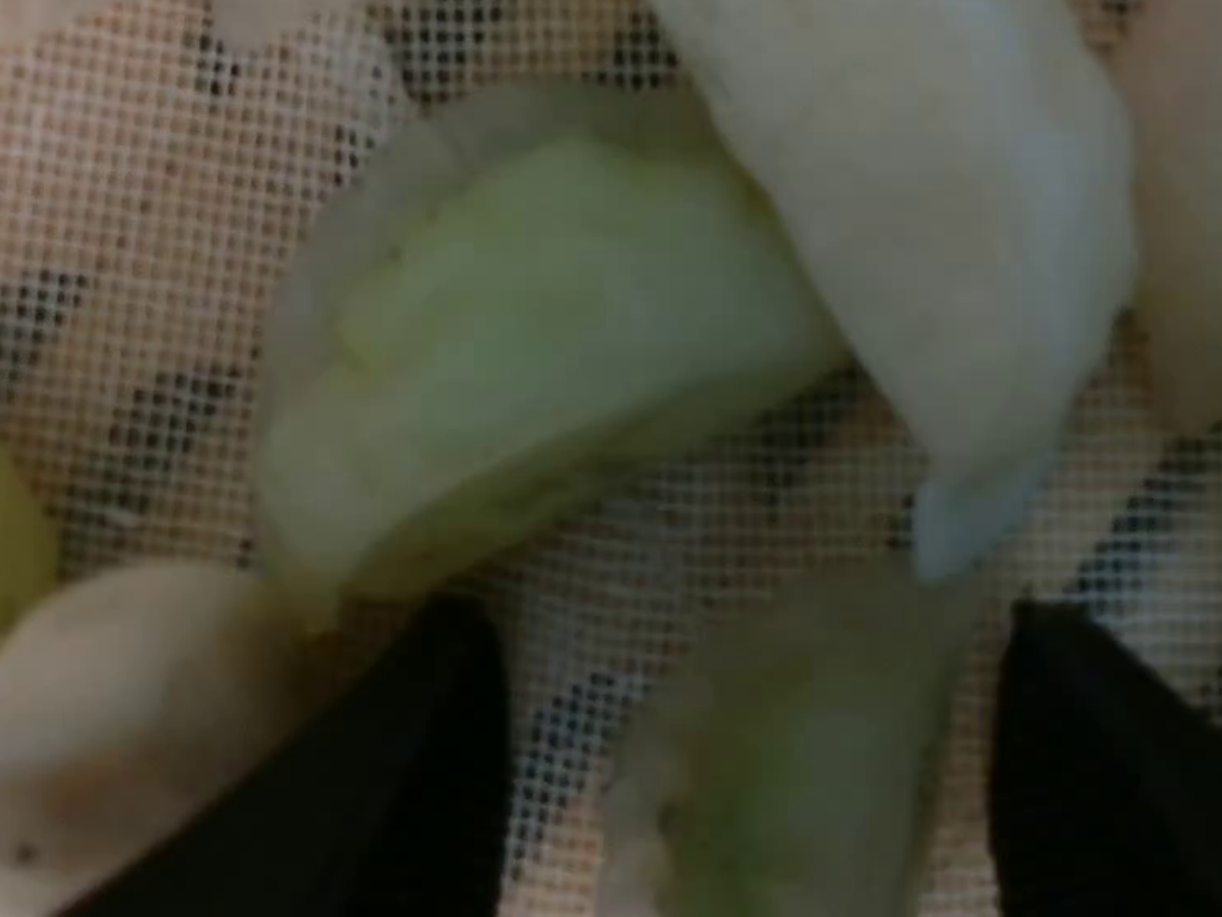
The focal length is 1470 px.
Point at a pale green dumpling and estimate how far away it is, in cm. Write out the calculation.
Location: (801, 754)
Edges: (637, 711), (937, 771)
Size in pixels = √((937 − 637)² + (771 − 711)²) = 306 px
Real size ≈ 2.3 cm
Depth = focal length × real size / size in pixels = 1470 × 2.3 / 306 = 11.0 cm
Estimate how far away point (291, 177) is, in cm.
11.4
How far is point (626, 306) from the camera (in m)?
0.098
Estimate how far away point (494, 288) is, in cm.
9.7
